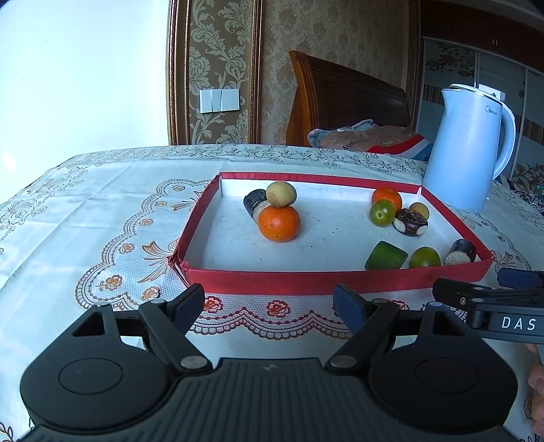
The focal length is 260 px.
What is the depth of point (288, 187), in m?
0.25
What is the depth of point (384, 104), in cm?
176.8
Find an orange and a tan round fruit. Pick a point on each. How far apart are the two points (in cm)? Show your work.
Orange: pixel (278, 224), depth ≈ 25.0 cm
Tan round fruit: pixel (280, 192), depth ≈ 24.8 cm
Difference across the image ≈ 3.2 cm
Depth difference = 25.0 − 24.8 = 0.2 cm
Straight-line distance = √(difference across the image² + depth difference²) = √(3.2² + 0.2²) = 3.2 cm
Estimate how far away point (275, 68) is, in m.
1.05
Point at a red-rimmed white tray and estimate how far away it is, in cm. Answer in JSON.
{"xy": [221, 251], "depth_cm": 25.0}
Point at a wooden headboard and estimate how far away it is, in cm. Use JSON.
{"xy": [335, 96], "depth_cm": 126.4}
